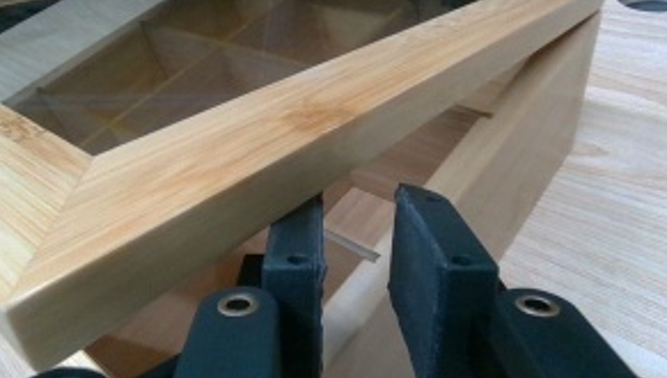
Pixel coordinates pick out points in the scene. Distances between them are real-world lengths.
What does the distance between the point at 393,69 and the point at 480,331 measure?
0.230ft

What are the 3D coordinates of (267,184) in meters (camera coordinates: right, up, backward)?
(-0.011, 0.001, -0.081)

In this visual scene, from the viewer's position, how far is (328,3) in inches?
10.63

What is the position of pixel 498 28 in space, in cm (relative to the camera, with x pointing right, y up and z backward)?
(5.3, 5.2, -16.5)

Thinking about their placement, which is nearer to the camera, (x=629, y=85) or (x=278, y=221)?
(x=278, y=221)

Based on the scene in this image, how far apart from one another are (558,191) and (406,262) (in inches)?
6.93

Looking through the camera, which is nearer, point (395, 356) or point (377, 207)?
point (395, 356)

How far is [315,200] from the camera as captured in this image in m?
0.091

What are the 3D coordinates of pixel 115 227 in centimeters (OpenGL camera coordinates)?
(-3.0, -0.5, -6.8)

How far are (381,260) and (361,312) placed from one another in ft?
0.064

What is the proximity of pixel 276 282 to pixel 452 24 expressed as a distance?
129 millimetres

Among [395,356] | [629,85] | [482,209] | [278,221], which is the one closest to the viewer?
[278,221]

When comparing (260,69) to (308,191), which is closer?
(308,191)

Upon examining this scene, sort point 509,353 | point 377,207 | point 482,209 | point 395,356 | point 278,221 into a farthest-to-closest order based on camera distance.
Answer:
1. point 377,207
2. point 482,209
3. point 395,356
4. point 278,221
5. point 509,353

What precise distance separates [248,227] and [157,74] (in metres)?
0.218

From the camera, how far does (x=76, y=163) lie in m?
0.081

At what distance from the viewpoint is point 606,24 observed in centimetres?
33.2

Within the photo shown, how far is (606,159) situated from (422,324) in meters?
0.208

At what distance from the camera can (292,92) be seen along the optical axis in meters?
0.107

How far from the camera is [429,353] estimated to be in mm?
77

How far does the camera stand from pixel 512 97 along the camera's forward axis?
0.180 metres

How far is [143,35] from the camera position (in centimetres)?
26.7

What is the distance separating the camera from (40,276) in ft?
0.195
